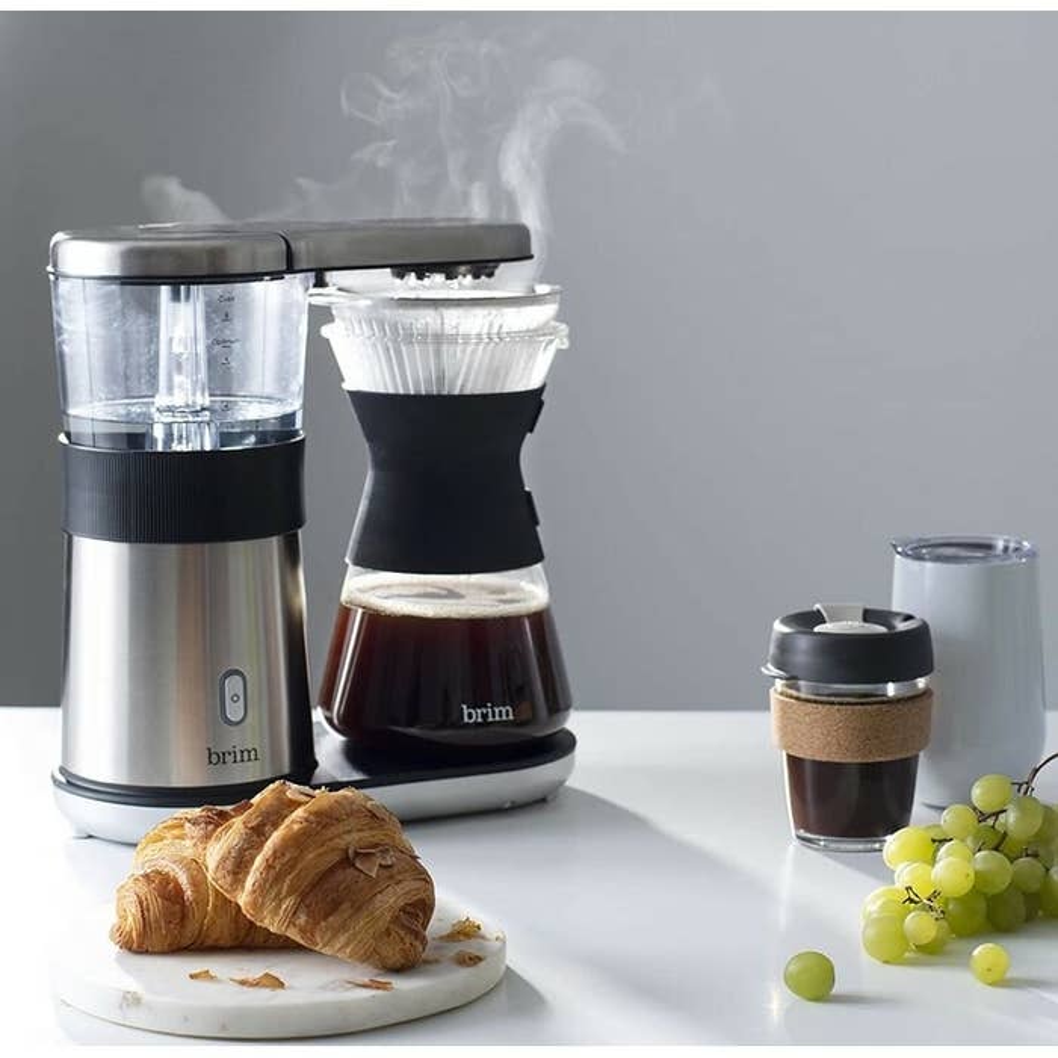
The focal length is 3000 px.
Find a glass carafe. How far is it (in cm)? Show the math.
Position in the image: (445, 525)
Edge pixels: (440, 761), (445, 284)
Size in pixels = √((445 - 440)² + (761 - 284)²) = 477 px
True size ≈ 27.7 cm
Distance from the camera = focal length × true size / size in pixels = 3000 × 27.7 / 477 = 174.2 cm
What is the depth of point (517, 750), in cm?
176.5
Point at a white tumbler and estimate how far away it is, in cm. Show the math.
Position in the image: (977, 658)
Edge pixels: (968, 537), (968, 800)
Size in pixels = 800 - 537 = 263 px
True size ≈ 15.2 cm
Distance from the camera = focal length × true size / size in pixels = 3000 × 15.2 / 263 = 173.4 cm
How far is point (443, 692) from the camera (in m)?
1.739
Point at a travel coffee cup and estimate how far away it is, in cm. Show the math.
Position in the image: (848, 718)
Edge pixels: (848, 848), (851, 603)
Size in pixels = √((851 - 848)² + (848 - 603)²) = 245 px
True size ≈ 13.5 cm
Distance from the camera = focal length × true size / size in pixels = 3000 × 13.5 / 245 = 165.3 cm
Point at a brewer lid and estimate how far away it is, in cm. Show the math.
Position in the image: (284, 250)
Edge pixels: (49, 259), (529, 241)
Size in pixels = √((529 - 49)² + (259 - 241)²) = 480 px
True size ≈ 27.0 cm
Distance from the camera = focal length × true size / size in pixels = 3000 × 27.0 / 480 = 168.8 cm
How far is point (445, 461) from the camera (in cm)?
174.4
